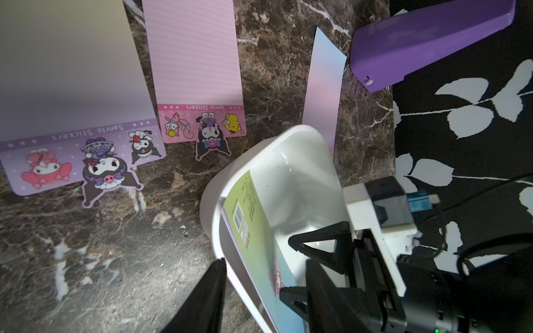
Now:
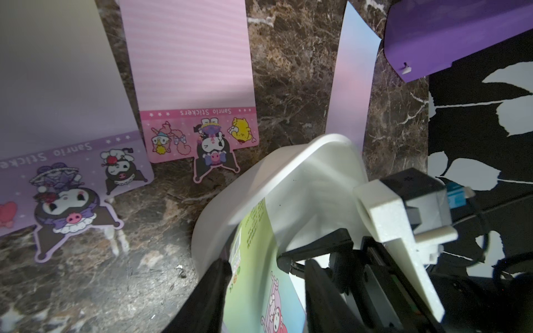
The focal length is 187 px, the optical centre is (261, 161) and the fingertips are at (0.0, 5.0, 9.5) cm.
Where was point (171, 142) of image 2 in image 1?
[179, 128]
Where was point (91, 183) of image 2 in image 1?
[121, 154]
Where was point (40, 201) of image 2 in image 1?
[87, 164]
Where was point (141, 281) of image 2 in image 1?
[154, 235]
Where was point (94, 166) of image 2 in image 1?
[124, 142]
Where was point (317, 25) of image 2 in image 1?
[293, 45]
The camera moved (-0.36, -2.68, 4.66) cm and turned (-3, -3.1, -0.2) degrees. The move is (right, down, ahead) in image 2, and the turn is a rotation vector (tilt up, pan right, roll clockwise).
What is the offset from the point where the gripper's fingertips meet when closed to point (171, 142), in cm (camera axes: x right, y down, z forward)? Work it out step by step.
In image 1: (179, 128)
Lens distortion: small, but non-square pixels can throw off triangulation
Depth by eye ≈ 13.7 cm
Right of the camera = (x − centre x) × depth ÷ focal length = (171 − 261) × 13.7 ÷ 187 = -6.6 cm
Down from the camera = (y − centre y) × depth ÷ focal length = (142 − 161) × 13.7 ÷ 187 = -1.4 cm
From the fingertips = (right, down, depth) − fingertips = (-6.6, -1.4, 13.7) − (0.0, 5.0, 9.5) = (-6.6, -6.4, 4.2) cm
Between the fingers? no
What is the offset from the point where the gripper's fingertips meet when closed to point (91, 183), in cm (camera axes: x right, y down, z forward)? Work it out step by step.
In image 1: (121, 154)
Lens distortion: small
Without the rotation = (121, 154) rotated by (3, 3.1, 0.2) degrees = (136, 144)
Disparity in x = 136 − 91 = 45 px
Pixels from centre = 136 − 261 = -125 px
Depth = (focal length × move right − pixels from centre × move ahead) ÷ disparity = (187 × (-0.36) − (-125) × 4.66) ÷ 45 = (-67.32 − (-582.5)) ÷ 45 = 515.18 ÷ 45 = 11.4 cm
Right of the camera = (x − centre x) × depth ÷ focal length = (91 − 261) × 11.4 ÷ 187 = -10.4 cm
Down from the camera = (y − centre y) × depth ÷ focal length = (183 − 161) × 11.4 ÷ 187 = 1.3 cm
From the fingertips = (right, down, depth) − fingertips = (-10.4, 1.3, 11.4) − (0.0, 5.0, 9.5) = (-10.4, -3.7, 1.9) cm
Between the fingers? no
